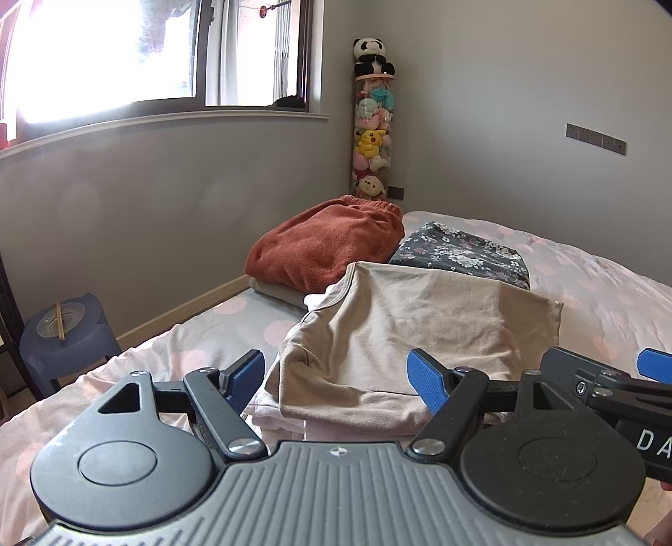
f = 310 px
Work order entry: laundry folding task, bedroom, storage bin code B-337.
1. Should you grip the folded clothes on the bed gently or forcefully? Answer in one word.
Gently
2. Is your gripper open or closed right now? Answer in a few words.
It is open.
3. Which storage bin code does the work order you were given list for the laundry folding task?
The work order lists storage bin code B-337.
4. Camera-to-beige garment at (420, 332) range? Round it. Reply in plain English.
Around 32cm.
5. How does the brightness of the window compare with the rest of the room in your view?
The window is overexposed and much brighter than the rest of the room.
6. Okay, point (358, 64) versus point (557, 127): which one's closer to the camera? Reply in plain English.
Point (557, 127) is closer.
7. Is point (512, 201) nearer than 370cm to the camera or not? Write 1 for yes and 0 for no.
1
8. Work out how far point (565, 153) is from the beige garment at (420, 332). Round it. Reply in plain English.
About 186cm, straight-line.
